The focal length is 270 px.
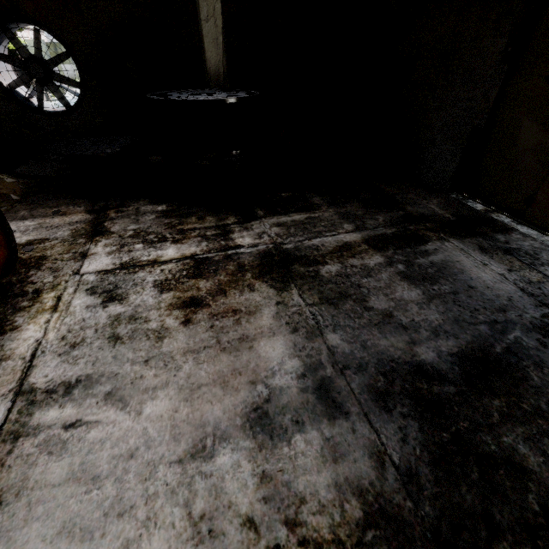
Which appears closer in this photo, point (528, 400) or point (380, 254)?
point (528, 400)

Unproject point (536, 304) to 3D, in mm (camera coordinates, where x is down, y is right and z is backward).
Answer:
(361, 3110, -3258)

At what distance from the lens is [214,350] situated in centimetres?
277

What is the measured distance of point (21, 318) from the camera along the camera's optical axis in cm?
311

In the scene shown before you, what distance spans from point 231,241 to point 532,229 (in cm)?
510

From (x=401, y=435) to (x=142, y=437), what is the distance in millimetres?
2010

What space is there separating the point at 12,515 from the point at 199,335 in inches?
67.3

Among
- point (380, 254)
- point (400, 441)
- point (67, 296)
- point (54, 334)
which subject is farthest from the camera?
point (380, 254)

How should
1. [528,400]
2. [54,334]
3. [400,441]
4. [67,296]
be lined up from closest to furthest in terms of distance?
[400,441]
[528,400]
[54,334]
[67,296]

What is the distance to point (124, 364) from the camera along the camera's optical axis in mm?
2641

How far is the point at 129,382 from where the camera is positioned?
8.20ft

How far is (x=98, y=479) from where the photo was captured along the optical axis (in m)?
1.93

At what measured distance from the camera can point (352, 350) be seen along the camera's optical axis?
2762mm

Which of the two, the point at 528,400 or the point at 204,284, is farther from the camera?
the point at 204,284

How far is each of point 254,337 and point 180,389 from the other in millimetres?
846

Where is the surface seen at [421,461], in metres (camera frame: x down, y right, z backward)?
(1.37, 1.07, -2.00)

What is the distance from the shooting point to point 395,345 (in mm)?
2811

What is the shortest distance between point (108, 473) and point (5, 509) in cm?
61

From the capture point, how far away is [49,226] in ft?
15.8

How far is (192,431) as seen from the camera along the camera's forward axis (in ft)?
7.11

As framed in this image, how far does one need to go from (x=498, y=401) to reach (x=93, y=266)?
4.89 metres

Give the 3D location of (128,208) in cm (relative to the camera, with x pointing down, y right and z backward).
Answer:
(-131, -288, -540)

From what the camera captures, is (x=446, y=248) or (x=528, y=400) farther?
(x=446, y=248)
